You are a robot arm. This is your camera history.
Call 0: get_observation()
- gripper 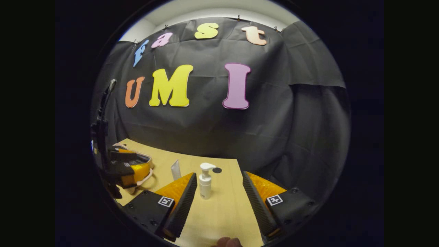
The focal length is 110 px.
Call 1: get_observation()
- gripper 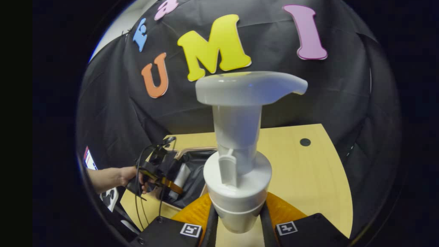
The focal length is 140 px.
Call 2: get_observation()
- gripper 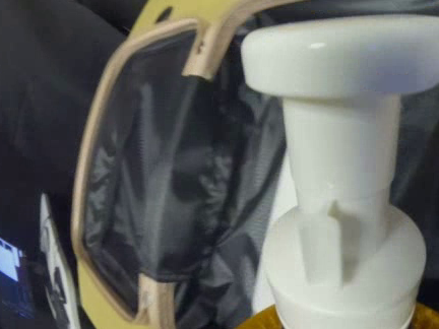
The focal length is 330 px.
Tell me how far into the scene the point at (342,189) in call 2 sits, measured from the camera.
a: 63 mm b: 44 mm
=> a
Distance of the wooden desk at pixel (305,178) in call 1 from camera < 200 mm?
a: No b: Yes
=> a
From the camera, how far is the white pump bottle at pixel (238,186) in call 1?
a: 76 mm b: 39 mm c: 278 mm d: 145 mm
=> a
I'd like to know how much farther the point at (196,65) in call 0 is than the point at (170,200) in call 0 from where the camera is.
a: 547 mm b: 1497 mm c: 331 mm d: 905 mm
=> a
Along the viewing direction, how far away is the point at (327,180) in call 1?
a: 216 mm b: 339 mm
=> b
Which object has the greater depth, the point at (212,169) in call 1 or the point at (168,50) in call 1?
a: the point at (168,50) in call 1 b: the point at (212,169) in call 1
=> a
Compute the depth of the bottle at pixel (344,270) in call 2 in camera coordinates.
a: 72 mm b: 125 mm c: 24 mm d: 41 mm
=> a
